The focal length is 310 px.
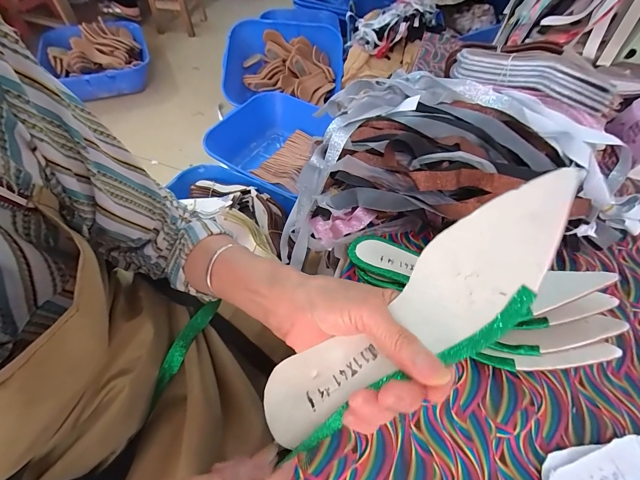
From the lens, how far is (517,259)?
0.205 meters

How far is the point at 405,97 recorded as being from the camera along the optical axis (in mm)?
493

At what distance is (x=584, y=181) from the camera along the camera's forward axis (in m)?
0.421

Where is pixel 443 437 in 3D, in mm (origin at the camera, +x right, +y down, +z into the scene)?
(119, 190, 296)

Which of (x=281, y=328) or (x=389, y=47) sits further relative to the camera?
(x=389, y=47)

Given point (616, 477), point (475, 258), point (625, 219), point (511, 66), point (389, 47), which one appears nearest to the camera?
point (475, 258)

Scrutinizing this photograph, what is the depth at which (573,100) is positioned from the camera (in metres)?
0.488

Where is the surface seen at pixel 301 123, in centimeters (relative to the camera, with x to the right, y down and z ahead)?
(-9.2, -56.8, 150.3)

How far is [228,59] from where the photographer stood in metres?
1.659

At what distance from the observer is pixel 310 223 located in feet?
1.771

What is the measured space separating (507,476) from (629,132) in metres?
0.575

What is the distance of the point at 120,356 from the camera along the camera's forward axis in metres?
0.324

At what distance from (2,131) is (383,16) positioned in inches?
66.55

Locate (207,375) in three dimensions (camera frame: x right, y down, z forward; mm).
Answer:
(-146, 176, 400)

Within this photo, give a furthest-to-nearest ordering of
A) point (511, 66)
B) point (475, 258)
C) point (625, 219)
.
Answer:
point (511, 66), point (625, 219), point (475, 258)

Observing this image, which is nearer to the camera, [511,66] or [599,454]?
[599,454]

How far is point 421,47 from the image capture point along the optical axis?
0.752 metres

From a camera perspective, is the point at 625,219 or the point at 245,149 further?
the point at 245,149

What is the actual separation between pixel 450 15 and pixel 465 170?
190.0 centimetres

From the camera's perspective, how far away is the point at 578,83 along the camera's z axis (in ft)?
1.559

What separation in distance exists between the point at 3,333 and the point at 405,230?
39.5cm

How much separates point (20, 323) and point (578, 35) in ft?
3.420

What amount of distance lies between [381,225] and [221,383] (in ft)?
0.992
